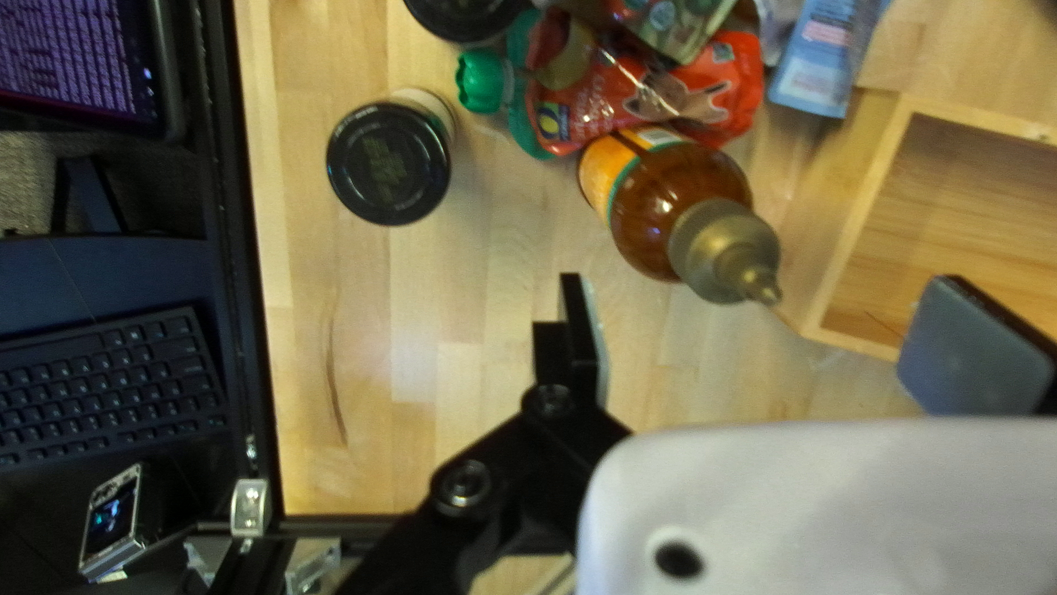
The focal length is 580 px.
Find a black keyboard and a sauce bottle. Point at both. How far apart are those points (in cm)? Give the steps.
Black keyboard: pixel (108, 385), depth ~ 53.9 cm
Sauce bottle: pixel (662, 184), depth ~ 21.2 cm
Gap in the image plane ~ 45.4 cm
Depth gap = 53.9 - 21.2 = 32.7 cm
Distance = sqrt(gap in the image plane**2 + depth gap**2) = sqrt(45.4**2 + 32.7**2) = 56.0 cm
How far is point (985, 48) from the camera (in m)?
0.31
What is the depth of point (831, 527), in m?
0.07
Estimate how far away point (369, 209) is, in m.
0.21
